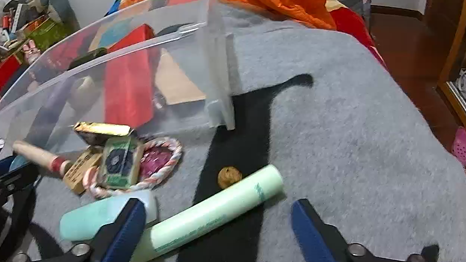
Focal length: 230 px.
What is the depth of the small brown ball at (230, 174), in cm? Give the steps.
Real span ≈ 1.4 cm
Edge pixels: (217, 182), (238, 170)
Apparent span = sqrt((238 - 217)^2 + (182 - 170)^2) = 24 px
Distance from the camera = focal length * real span / apparent span = 230 * 1.4 / 24 = 13.4 cm
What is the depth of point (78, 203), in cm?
14.8
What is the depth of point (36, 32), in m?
1.146
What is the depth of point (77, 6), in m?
1.406
